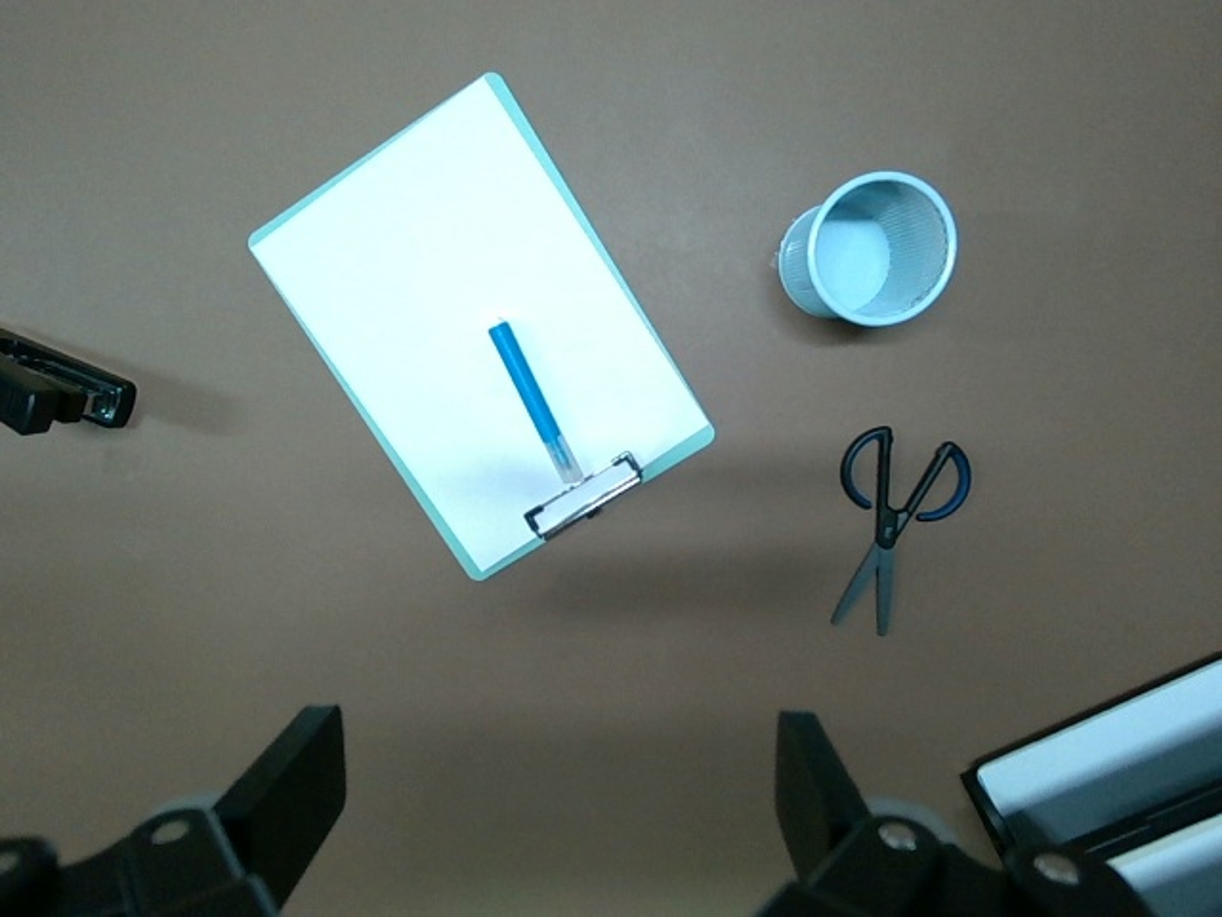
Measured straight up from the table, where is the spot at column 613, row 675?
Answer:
The spot at column 613, row 675 is 0 mm above the table.
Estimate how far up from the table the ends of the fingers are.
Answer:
The fingertips are 405 mm off the table.
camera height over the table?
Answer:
The camera is 556 mm above the table.
